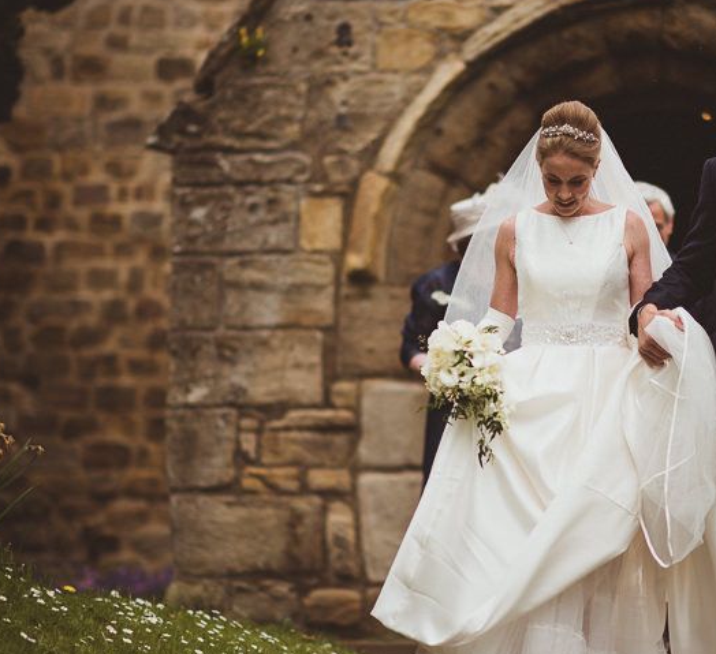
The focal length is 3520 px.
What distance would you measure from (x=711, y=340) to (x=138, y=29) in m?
16.9

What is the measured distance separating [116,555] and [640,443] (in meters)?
16.9

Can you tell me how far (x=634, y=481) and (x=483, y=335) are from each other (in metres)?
0.76

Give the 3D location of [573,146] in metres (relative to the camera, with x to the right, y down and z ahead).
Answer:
(0.67, -0.57, 11.04)

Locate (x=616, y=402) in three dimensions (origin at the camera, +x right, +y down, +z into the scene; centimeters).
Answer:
(79, 23, 1073)

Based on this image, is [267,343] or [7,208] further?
[7,208]

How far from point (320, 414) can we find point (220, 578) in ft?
3.26

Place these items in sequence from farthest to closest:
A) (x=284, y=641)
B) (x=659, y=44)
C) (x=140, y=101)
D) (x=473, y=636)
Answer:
(x=140, y=101) > (x=659, y=44) > (x=284, y=641) > (x=473, y=636)

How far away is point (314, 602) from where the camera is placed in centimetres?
1750

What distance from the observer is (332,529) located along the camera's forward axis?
17.6 metres

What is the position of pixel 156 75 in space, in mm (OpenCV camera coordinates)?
(-1563, -1950, 27329)

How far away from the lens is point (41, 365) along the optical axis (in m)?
27.6

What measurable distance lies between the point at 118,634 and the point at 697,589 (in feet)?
6.48

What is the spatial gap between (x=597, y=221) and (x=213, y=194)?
6.78 metres

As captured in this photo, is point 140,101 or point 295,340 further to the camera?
point 140,101

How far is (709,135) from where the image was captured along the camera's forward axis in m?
19.4

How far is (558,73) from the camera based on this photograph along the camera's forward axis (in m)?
17.7

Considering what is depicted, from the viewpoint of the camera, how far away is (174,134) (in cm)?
1806

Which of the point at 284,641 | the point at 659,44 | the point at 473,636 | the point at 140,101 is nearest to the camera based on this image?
the point at 473,636

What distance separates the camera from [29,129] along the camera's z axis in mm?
27574

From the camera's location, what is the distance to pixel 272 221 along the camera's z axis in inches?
702

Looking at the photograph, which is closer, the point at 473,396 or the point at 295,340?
the point at 473,396

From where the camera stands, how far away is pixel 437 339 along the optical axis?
36.1ft
